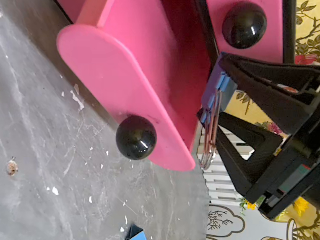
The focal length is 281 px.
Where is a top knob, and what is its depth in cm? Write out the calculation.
Position in the image: (243, 26)
Endpoints: (225, 17), (263, 34)
Span in pixels = √((263 - 225)² + (34 - 17)²) = 42 px
Actual span ≈ 2.9 cm
Depth = focal length · actual span / span in pixels = 281 · 2.9 / 42 = 19.4 cm
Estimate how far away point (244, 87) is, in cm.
20.5
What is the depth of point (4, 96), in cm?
20.7
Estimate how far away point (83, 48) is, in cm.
16.0
